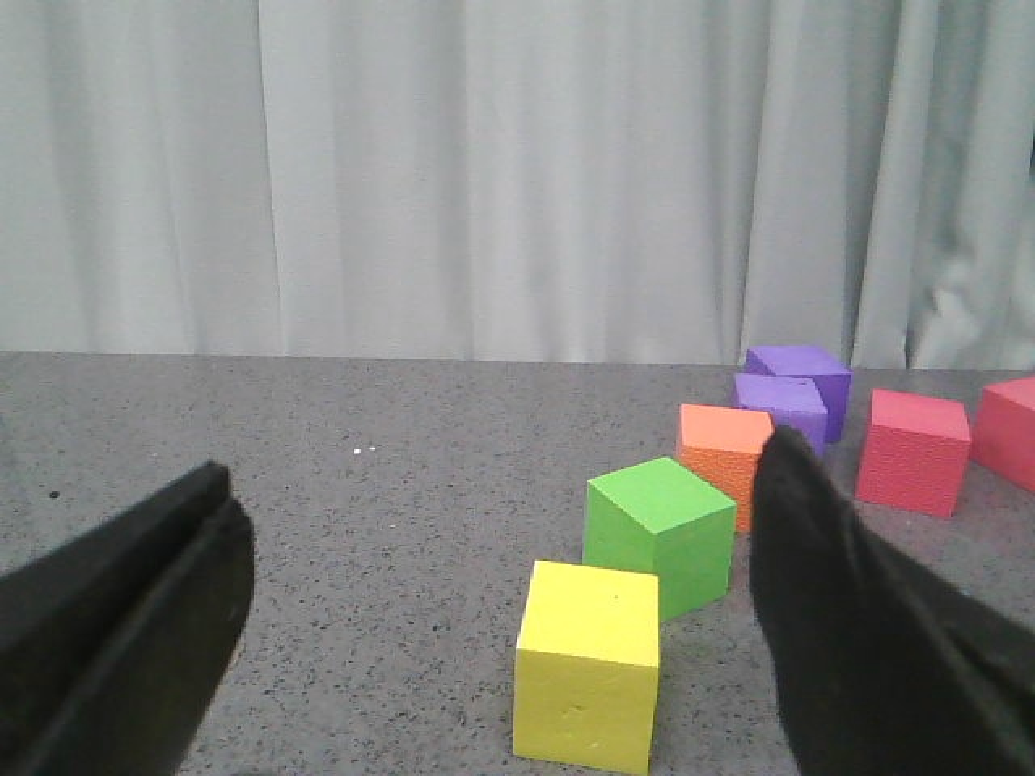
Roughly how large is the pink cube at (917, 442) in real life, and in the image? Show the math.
Real span: about 8.2 cm
Edge pixels: (906, 507), (925, 396)
Span in the image = sqrt((925 - 906)^2 + (507 - 396)^2) = 113 px
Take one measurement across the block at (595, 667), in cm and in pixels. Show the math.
Real span: about 5.8 cm
Edge pixels: (517, 658), (657, 675)
Span in the image = sqrt((657 - 517)^2 + (675 - 658)^2) = 141 px
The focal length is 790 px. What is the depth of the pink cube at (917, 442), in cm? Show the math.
Distance from the camera = focal length * real span / span in the image = 790 * 8.2 / 113 = 57.3 cm
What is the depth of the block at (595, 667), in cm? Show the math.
Distance from the camera = focal length * real span / span in the image = 790 * 5.8 / 141 = 32.5 cm
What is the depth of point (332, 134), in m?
0.707
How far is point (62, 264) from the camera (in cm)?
75.4
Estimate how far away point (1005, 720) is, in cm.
6.4
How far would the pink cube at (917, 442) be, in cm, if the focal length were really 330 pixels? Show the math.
Distance from the camera = focal length * real span / span in the image = 330 * 8.2 / 113 = 23.9 cm
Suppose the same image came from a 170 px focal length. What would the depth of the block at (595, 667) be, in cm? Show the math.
Distance from the camera = focal length * real span / span in the image = 170 * 5.8 / 141 = 7.0 cm
